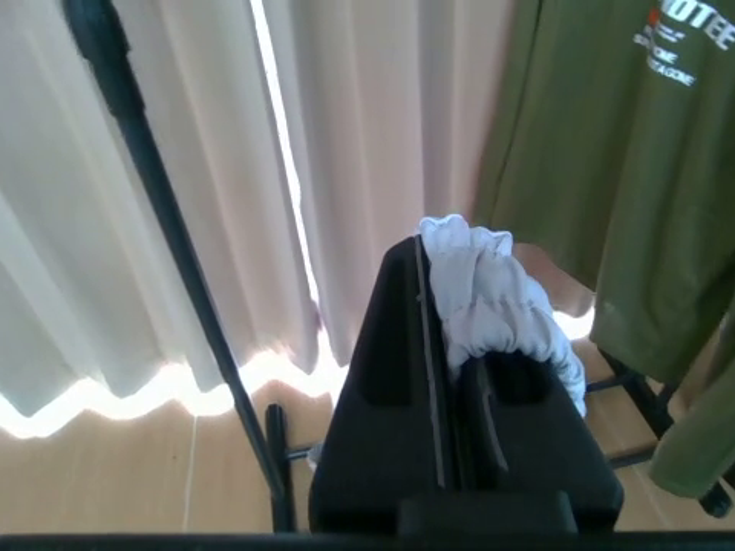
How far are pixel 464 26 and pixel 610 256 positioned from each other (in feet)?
1.176

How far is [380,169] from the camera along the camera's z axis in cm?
76.7

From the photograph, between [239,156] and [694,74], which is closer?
[694,74]

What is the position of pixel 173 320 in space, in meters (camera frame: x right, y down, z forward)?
(-0.354, 0.083, 0.929)

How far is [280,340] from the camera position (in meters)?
0.999

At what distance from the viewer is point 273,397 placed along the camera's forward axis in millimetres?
1024

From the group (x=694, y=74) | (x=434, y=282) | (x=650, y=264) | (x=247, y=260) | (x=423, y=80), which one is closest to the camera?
(x=434, y=282)

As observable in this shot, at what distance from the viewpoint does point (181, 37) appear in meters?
0.616

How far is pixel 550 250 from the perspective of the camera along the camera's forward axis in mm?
695

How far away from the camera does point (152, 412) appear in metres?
1.027

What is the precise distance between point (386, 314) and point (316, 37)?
61.0cm

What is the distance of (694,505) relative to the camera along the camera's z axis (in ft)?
2.702

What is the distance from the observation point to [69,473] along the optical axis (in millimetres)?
939

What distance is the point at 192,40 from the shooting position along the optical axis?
24.27 inches

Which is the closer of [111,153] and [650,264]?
[650,264]

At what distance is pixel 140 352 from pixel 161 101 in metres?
0.542

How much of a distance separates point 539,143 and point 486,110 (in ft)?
0.506

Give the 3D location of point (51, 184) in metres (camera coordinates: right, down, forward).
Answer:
(-0.450, -0.130, 0.727)

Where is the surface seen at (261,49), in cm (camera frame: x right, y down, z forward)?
(-13.2, -28.4, 62.5)

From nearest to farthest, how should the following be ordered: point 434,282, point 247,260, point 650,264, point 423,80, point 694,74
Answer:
1. point 434,282
2. point 694,74
3. point 650,264
4. point 423,80
5. point 247,260

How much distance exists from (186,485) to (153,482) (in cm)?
6.0

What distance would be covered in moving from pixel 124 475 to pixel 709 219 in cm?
100.5
